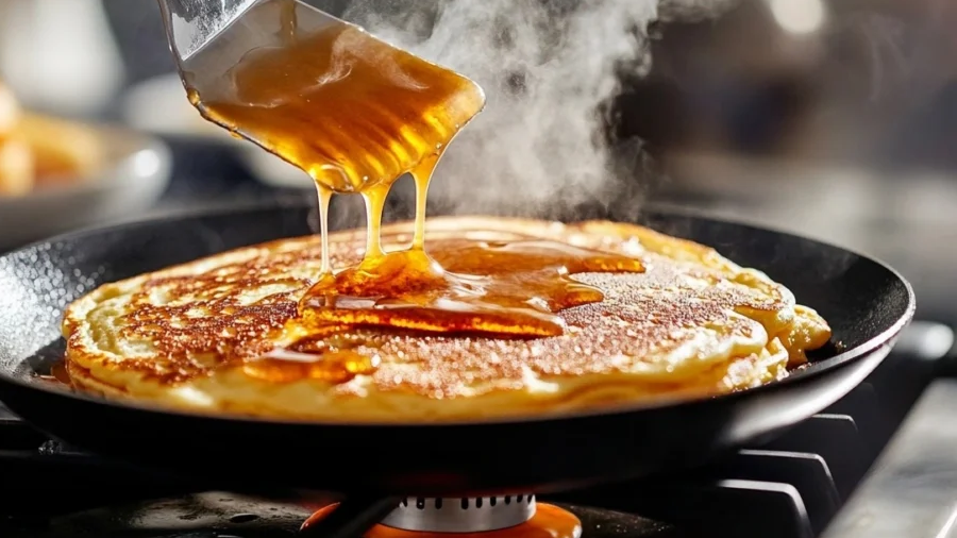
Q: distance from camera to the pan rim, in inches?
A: 20.5
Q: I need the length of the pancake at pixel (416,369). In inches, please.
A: 9.1
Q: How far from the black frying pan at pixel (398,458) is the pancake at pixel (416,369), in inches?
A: 2.5
